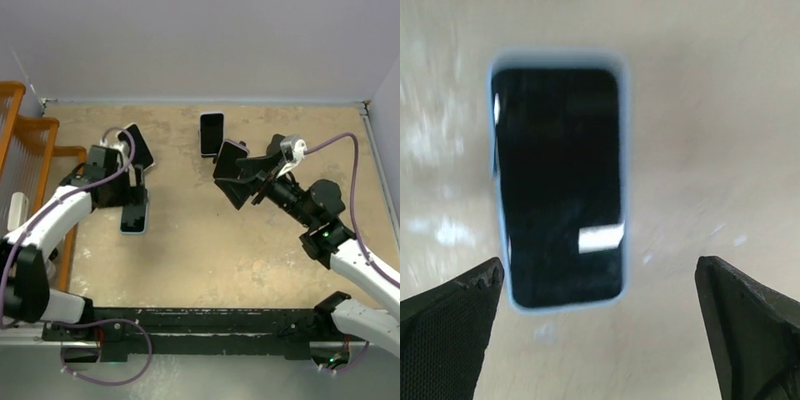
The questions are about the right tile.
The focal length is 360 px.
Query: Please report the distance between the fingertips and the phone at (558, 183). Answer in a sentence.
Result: From the fingertips, the distance to the phone at (558, 183) comes to 7.2 cm.
